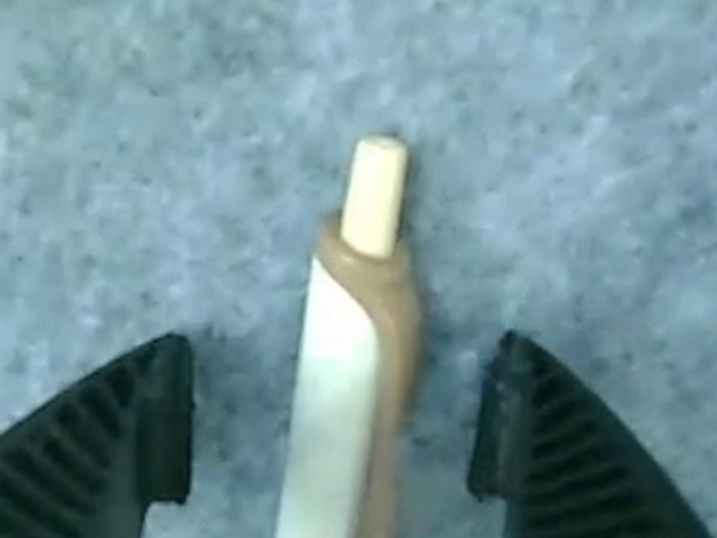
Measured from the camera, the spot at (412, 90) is 10.6 cm away.
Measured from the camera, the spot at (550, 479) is 10.2 cm away.
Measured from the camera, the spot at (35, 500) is 9.6 cm away.
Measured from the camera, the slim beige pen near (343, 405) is 11.7 cm away.
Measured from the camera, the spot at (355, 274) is 11.0 cm away.
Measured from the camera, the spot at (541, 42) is 10.4 cm away.
